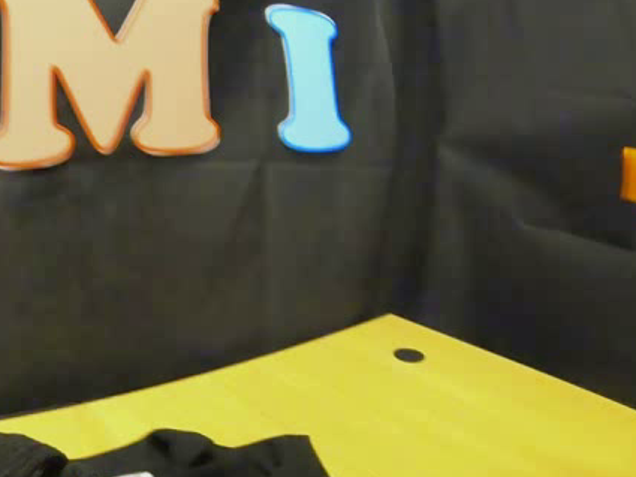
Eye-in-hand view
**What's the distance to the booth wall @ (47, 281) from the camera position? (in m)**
Maybe 0.477 m.

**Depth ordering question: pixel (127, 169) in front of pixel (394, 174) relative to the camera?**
Yes.

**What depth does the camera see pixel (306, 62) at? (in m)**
I'd say 0.702 m.

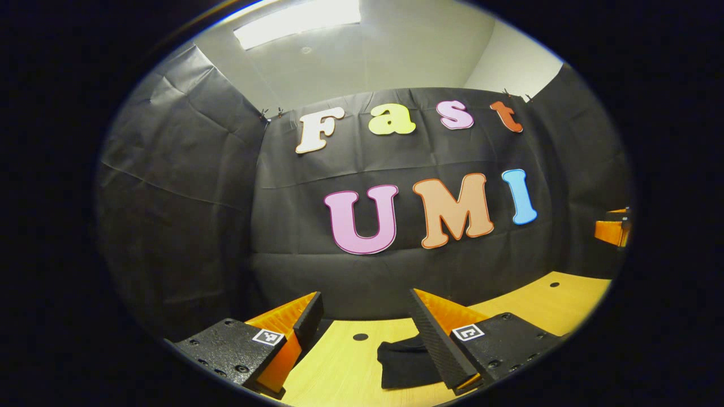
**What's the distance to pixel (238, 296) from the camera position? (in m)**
Maybe 0.526 m.

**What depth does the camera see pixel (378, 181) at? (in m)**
I'd say 0.719 m.

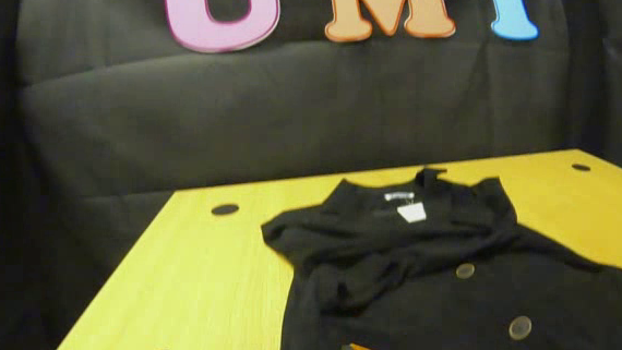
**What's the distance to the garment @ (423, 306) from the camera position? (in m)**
Maybe 0.310 m.

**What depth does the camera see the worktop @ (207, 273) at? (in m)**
I'd say 0.415 m.

